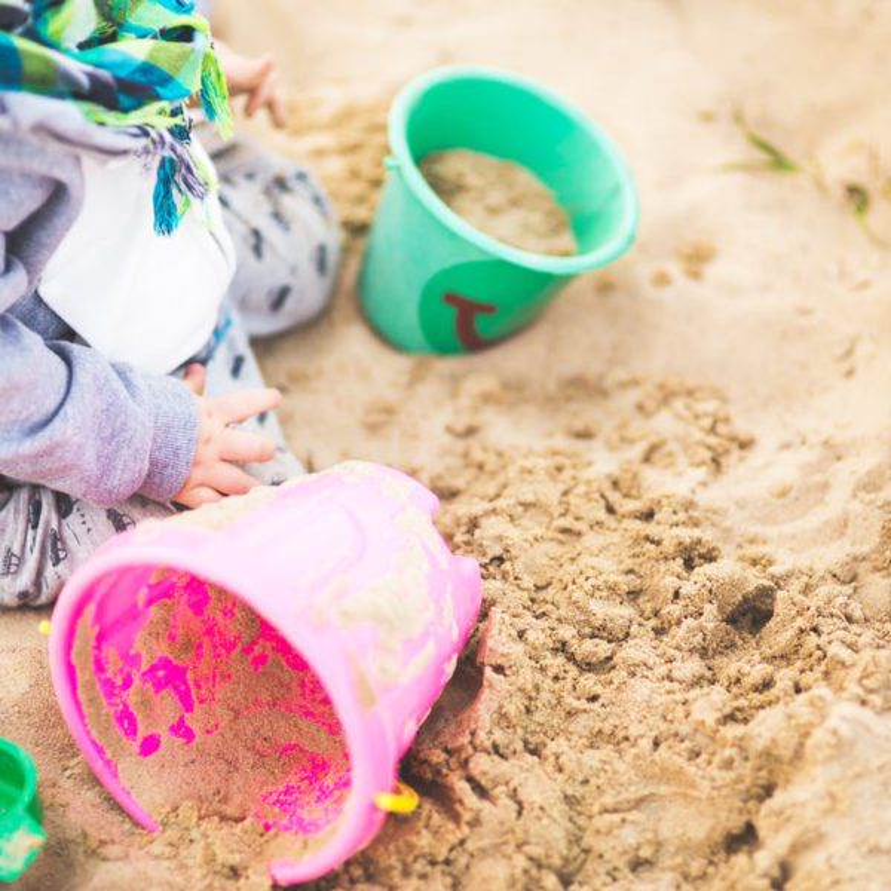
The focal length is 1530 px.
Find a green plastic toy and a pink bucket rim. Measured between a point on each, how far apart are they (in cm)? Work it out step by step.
Green plastic toy: pixel (452, 254), depth ≈ 100.7 cm
Pink bucket rim: pixel (305, 645), depth ≈ 74.2 cm
Offset across the image ≈ 23.4 cm
Depth offset = 100.7 − 74.2 = 26.5 cm
Distance = √(offset across the image² + depth offset²) = √(23.4² + 26.5²) = 35.4 cm
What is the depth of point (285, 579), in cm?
75.0
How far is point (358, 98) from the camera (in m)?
1.246
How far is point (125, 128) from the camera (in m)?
0.798
